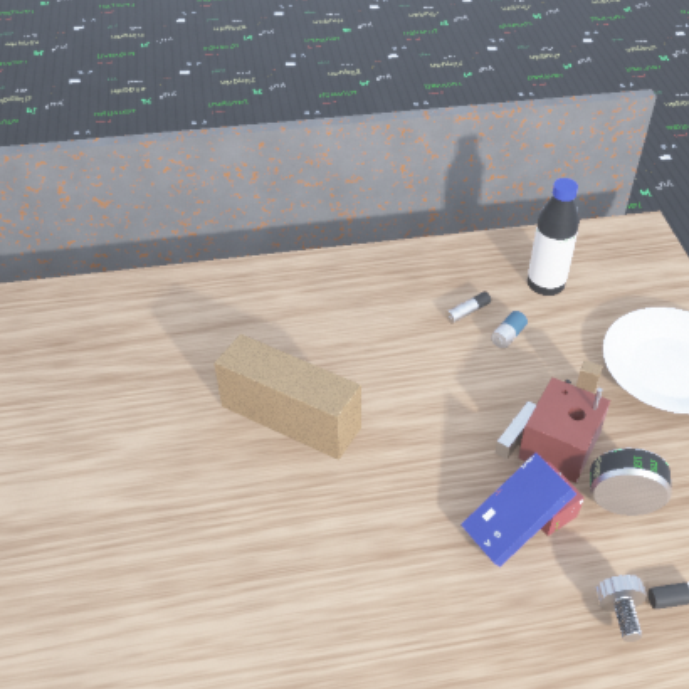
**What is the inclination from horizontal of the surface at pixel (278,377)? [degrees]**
~0°.

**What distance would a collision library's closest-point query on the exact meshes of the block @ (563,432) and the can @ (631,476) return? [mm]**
~10 mm.

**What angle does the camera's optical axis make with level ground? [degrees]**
~47°.

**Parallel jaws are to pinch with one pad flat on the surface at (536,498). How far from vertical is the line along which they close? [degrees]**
~30°.

